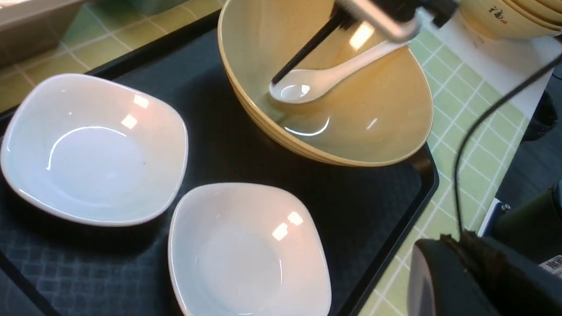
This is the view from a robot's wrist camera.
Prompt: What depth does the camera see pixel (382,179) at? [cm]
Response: 51.4 centimeters

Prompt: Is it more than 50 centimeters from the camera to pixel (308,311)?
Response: no

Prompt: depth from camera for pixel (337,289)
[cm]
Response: 41.6 centimeters

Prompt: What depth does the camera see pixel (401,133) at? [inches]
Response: 18.9 inches

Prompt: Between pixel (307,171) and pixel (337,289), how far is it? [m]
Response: 0.119 meters

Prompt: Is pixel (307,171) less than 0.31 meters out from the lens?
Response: no

